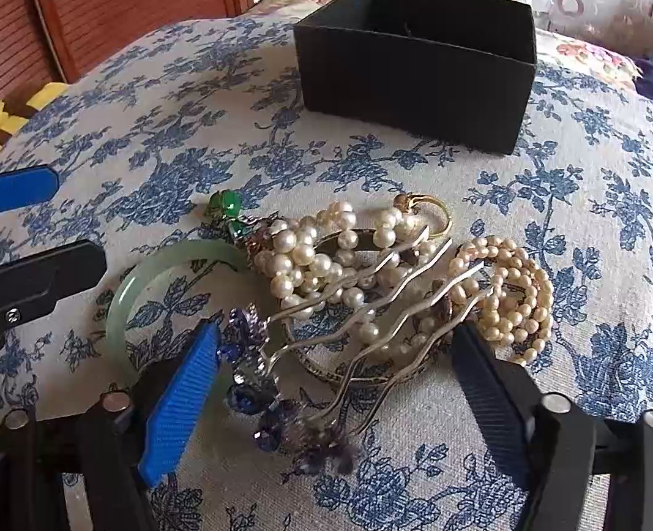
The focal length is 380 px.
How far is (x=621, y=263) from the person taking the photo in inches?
5.46

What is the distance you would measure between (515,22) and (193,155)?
24.1 centimetres

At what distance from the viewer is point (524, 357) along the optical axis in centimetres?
12.0

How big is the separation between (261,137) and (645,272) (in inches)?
8.64

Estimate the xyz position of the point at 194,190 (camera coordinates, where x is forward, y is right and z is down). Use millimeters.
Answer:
(184, -69, -38)

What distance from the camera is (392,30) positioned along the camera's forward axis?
0.813 ft

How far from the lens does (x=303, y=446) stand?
0.10 meters

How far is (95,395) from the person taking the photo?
0.12m

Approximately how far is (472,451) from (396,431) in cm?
2.7

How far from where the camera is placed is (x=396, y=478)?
10.5 cm

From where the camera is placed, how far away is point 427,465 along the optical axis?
10.6 centimetres

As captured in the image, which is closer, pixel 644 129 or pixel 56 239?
pixel 56 239

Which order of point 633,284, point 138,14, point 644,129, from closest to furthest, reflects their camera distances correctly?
point 633,284 < point 644,129 < point 138,14

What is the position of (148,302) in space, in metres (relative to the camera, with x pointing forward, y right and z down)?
(0.148, -0.076, 0.017)

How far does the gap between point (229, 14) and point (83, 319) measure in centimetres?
136.9

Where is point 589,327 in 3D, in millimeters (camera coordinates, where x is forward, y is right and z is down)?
(125, 106, 28)

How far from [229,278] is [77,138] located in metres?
0.20

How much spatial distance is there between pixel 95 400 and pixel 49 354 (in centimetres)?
3.8

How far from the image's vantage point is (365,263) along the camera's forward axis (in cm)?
14.5

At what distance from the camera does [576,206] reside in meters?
0.16

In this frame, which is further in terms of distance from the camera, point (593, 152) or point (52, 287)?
point (593, 152)

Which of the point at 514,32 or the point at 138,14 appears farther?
the point at 138,14

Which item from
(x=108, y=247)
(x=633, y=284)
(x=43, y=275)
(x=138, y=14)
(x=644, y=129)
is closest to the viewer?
(x=43, y=275)
